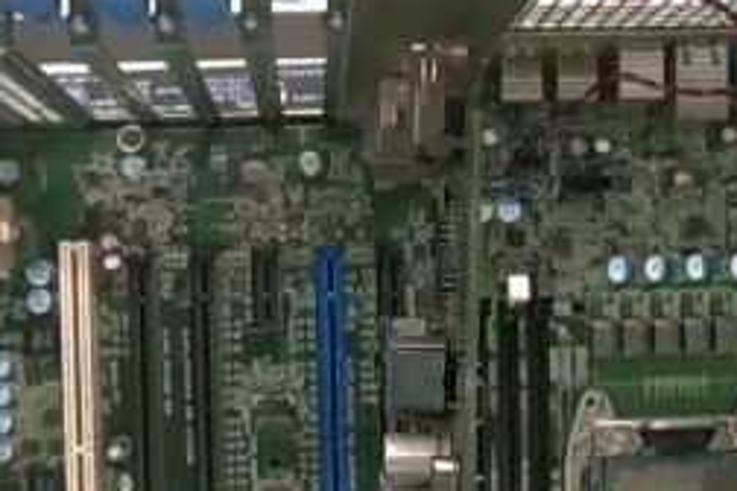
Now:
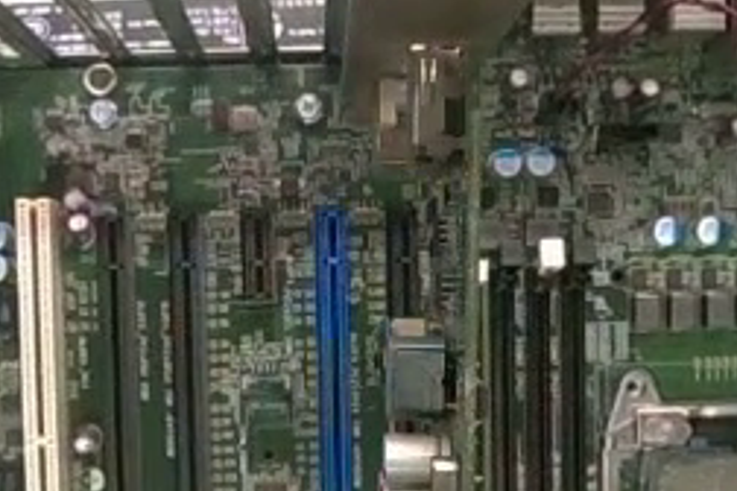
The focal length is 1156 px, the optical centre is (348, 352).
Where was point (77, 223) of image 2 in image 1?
[111, 262]
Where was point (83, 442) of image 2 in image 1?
[115, 451]
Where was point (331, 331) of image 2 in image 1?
[330, 356]
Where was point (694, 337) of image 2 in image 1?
[644, 360]
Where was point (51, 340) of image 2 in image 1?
[88, 363]
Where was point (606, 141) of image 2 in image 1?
[567, 191]
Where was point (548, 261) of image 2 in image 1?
[516, 294]
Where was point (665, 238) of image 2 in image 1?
[617, 274]
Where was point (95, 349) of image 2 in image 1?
[125, 370]
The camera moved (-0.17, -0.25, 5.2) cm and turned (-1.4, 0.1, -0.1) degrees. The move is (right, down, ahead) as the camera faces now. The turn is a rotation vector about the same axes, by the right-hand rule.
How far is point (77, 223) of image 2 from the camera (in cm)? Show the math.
In image 1: (111, 262)
Lens distortion: small
Without the rotation = (111, 262) rotated by (1.4, -0.1, 0.1) degrees = (109, 233)
Shift in x = 109 - 77 = 32 px
Pixels from centre = 109 - 348 = -239 px
Depth = (focal length * move right - pixels from centre * move ahead) / shift = (1156 * (-0.17) - (-239) * 5.2) / 32 = (-196.52 - (-1242.8)) / 32 = 1046.28 / 32 = 32.7 cm
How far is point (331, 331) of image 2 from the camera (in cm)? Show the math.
In image 1: (330, 356)
Lens distortion: small
Without the rotation = (330, 356) rotated by (1.4, -0.1, 0.1) degrees = (328, 328)
Shift in x = 328 - 331 = -3 px, too small to triangulate
Depth ~ 32.9 cm
